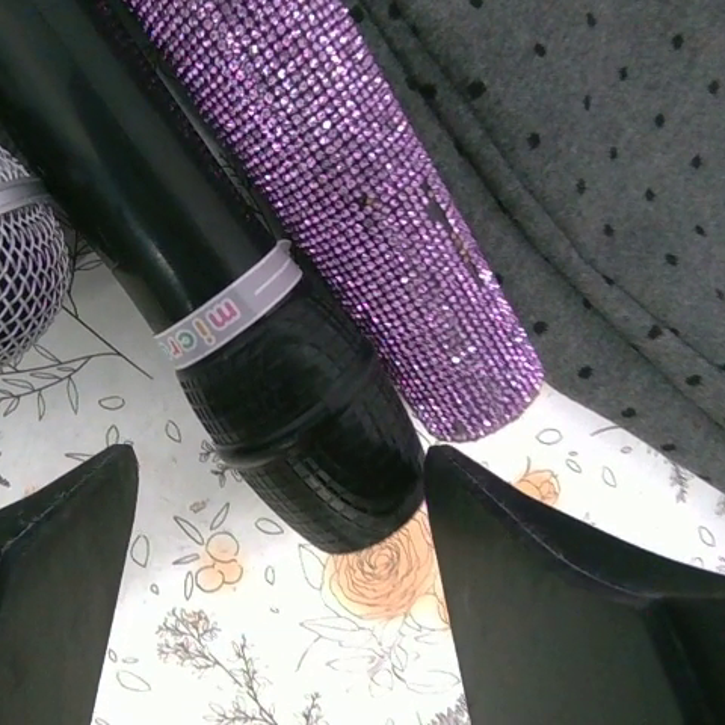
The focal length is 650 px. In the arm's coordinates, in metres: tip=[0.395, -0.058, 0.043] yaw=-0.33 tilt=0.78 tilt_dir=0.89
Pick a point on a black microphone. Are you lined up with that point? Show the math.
Black microphone: pixel (292, 396)
Where the gripper would land if lowered straight down: (283, 451)
Gap right in the picture ≈ 0.000 m
Gap up in the picture ≈ 0.014 m
Picture right, in the arm's axes = (cos(yaw), sin(yaw)) = (cos(-0.33), sin(-0.33)) = (0.946, -0.324)
Picture up, in the arm's axes = (-sin(yaw), cos(yaw)) = (0.324, 0.946)
Move = gap right × picture right + gap up × picture up = 0.000 × (0.946, -0.324) + 0.014 × (0.324, 0.946) = (0.005, 0.013) m
New position = tip + move = (0.395, -0.058) + (0.005, 0.013) = (0.400, -0.045) m
Distance to move = √(0.005² + 0.013²) = 0.014 m
Lined up (within 0.02 m)? 0.014 < 0.02, so yes
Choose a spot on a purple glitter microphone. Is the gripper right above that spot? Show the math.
Purple glitter microphone: pixel (274, 64)
Where the gripper would land if lowered straight down: (283, 451)
Gap right in the picture ≈ -0.003 m
Gap up in the picture ≈ 0.083 m
Picture right, in the arm's axes = (cos(yaw), sin(yaw)) = (cos(-0.33), sin(-0.33)) = (0.946, -0.324)
Picture up, in the arm's axes = (-sin(yaw), cos(yaw)) = (0.324, 0.946)
Move = gap right × picture right + gap up × picture up = -0.003 × (0.946, -0.324) + 0.083 × (0.324, 0.946) = (0.024, 0.079) m
New position = tip + move = (0.395, -0.058) + (0.024, 0.079) = (0.419, 0.021) m
Distance to move = √(0.024² + 0.079²) = 0.083 m
Lined up (within 0.02 m)? 0.083 ≥ 0.02, so no
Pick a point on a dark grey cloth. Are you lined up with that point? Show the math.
Dark grey cloth: pixel (678, 144)
Where the gripper would land if lowered straight down: (283, 451)
Gap right in the picture ≈ 0.130 m
Gap up in the picture ≈ 0.078 m
Picture right, in the arm's axes = (cos(yaw), sin(yaw)) = (cos(-0.33), sin(-0.33)) = (0.946, -0.324)
Picture up, in the arm's axes = (-sin(yaw), cos(yaw)) = (0.324, 0.946)
Move = gap right × picture right + gap up × picture up = 0.130 × (0.946, -0.324) + 0.078 × (0.324, 0.946) = (0.148, 0.032) m
New position = tip + move = (0.395, -0.058) + (0.148, 0.032) = (0.543, -0.026) m
Distance to move = √(0.148² + 0.032²) = 0.151 m
Lined up (within 0.02 m)? 0.151 ≥ 0.02, so no
